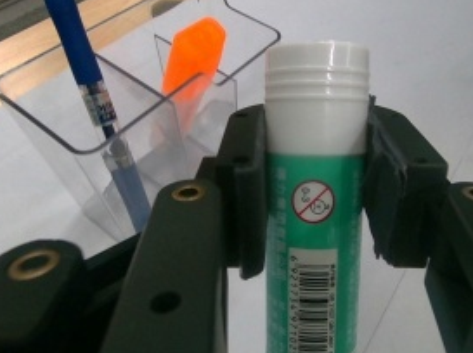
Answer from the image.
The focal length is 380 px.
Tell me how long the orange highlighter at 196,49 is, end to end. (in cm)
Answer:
4 cm
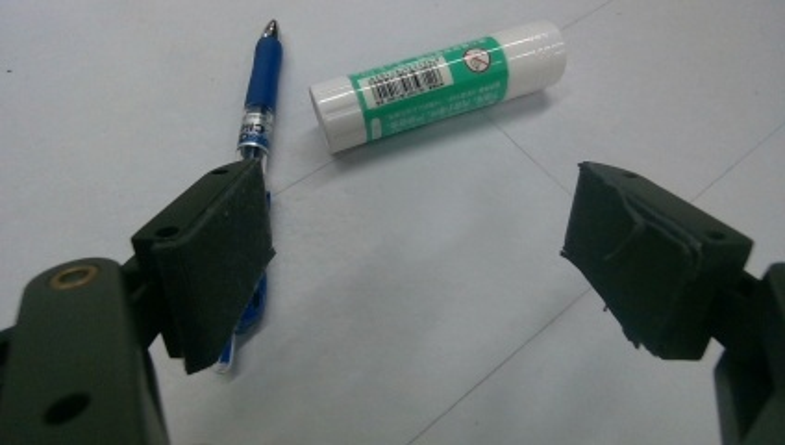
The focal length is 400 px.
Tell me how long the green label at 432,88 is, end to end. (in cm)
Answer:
6 cm
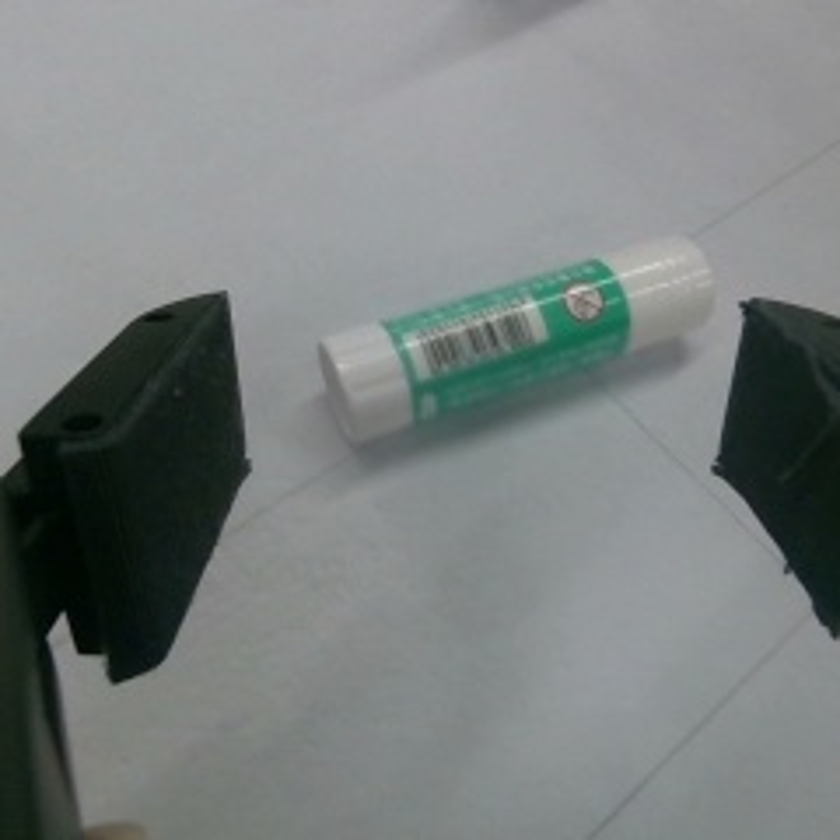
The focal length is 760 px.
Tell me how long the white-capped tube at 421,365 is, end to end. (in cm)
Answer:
10 cm
